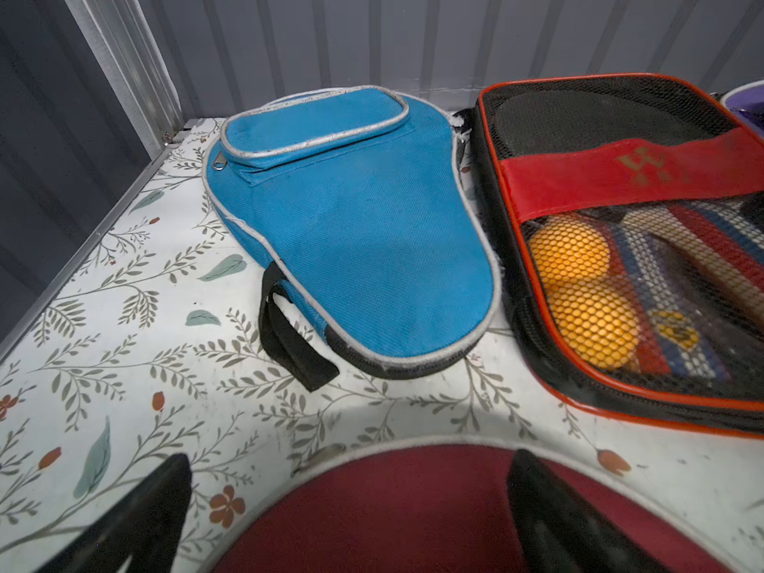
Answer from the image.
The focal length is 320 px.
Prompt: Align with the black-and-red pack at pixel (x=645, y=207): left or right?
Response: right

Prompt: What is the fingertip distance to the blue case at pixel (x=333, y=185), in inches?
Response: roughly 6.4 inches

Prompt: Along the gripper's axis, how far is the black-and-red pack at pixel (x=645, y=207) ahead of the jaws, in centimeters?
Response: roughly 11.3 centimeters

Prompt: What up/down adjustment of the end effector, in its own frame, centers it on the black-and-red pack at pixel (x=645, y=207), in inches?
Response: up by 1.7 inches

